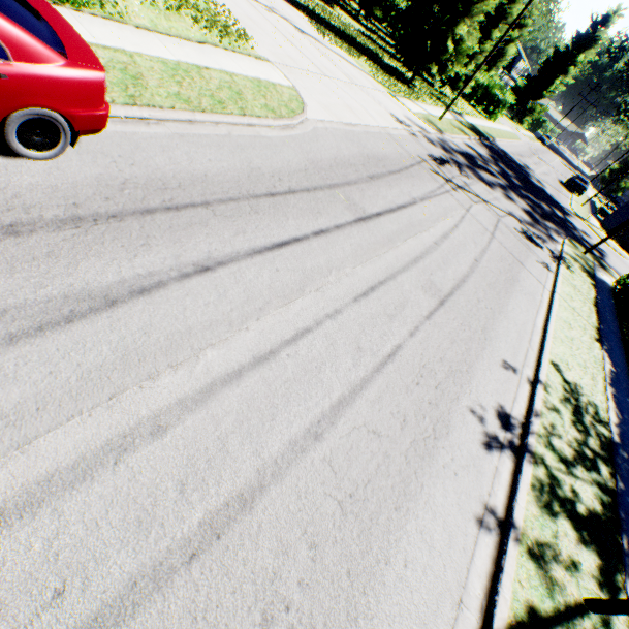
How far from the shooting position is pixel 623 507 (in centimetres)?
622

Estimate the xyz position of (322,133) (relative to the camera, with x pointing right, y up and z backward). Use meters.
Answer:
(0.24, 5.37, -9.86)

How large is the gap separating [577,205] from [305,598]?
137ft

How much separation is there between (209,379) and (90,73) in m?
4.03

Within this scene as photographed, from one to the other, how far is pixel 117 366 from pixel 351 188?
7204 millimetres

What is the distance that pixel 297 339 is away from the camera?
473 centimetres

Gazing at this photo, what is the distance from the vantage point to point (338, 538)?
11.2ft

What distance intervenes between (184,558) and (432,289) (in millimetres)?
6745

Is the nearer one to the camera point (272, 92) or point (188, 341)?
point (188, 341)

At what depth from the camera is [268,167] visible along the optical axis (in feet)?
23.4

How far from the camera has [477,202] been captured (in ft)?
46.9

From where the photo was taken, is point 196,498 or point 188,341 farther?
point 188,341

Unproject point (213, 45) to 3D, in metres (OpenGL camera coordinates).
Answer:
(-2.86, 7.57, -9.34)

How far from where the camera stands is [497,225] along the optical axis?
45.1 ft

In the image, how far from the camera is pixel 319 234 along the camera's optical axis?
6.61 meters

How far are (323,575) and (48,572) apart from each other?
2259 millimetres

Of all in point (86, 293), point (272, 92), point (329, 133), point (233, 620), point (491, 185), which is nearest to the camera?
point (233, 620)

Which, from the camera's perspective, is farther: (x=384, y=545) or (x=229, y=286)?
(x=229, y=286)

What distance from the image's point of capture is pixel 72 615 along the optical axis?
2.25 m

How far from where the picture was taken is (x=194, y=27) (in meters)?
9.75

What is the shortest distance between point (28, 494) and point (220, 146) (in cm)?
639

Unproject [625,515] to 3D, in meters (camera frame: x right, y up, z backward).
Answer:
(5.69, -3.69, -6.10)

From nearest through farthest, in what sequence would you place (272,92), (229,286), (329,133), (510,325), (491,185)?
(229,286)
(510,325)
(272,92)
(329,133)
(491,185)
